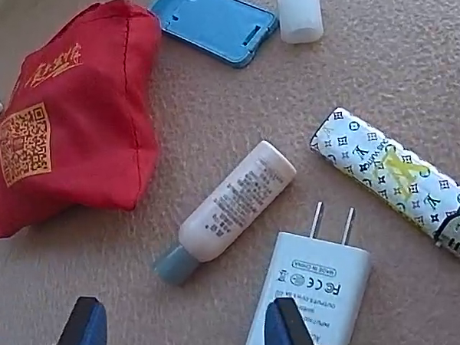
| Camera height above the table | 18.5 centimeters |
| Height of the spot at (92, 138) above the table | 3.3 centimeters |
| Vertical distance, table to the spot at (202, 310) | 0.0 centimeters |
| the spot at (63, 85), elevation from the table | 4.9 centimeters |
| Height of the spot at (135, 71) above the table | 3.1 centimeters |
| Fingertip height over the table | 6.4 centimeters |
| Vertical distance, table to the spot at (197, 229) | 1.8 centimeters |
